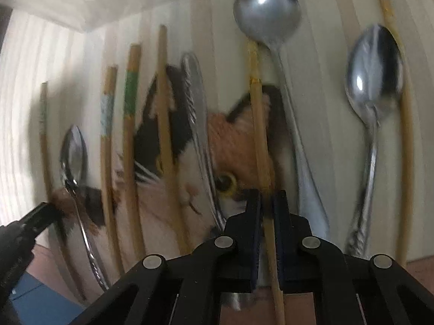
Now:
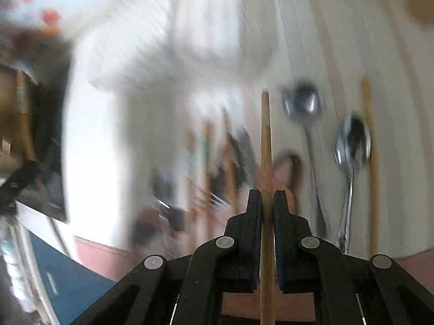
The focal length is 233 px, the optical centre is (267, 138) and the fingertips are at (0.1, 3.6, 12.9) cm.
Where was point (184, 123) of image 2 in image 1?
[109, 55]
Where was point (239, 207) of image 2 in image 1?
[180, 182]
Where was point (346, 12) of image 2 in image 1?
out of view
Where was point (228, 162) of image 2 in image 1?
[164, 109]
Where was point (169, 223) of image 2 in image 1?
[84, 211]
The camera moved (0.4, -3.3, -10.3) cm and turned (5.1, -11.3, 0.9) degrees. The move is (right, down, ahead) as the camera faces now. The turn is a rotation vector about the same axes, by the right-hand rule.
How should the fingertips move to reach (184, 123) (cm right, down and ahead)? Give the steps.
In image 1: (109, 55)
Lens distortion: too large to triangulate
Depth by eye ≈ 28.0 cm
Right of the camera ≈ -10.4 cm
Down from the camera ≈ -1.9 cm
From the fingertips = (right, down, depth) - fingertips = (-10.4, -1.9, 28.0) - (0.1, 3.6, 12.9) = (-10.5, -5.5, 15.1) cm
Would the fingertips close on that exact spot? no
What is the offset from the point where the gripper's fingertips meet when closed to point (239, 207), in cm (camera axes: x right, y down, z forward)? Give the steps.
In image 1: (180, 182)
Lens distortion: too large to triangulate
Depth by eye ≈ 24.8 cm
Right of the camera ≈ -3.1 cm
Down from the camera ≈ 7.7 cm
From the fingertips = (right, down, depth) - fingertips = (-3.1, 7.7, 24.8) - (0.1, 3.6, 12.9) = (-3.2, 4.1, 11.9) cm
Would the fingertips close on that exact spot? no
